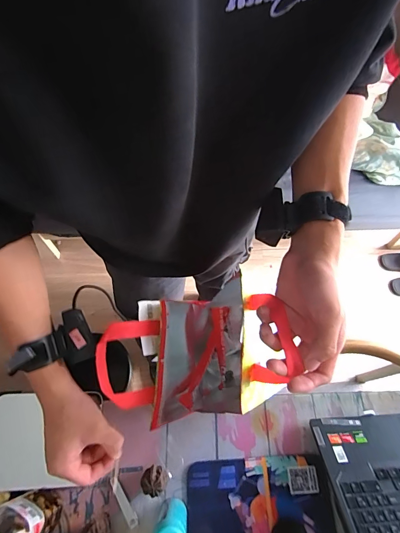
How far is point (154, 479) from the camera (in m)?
0.53
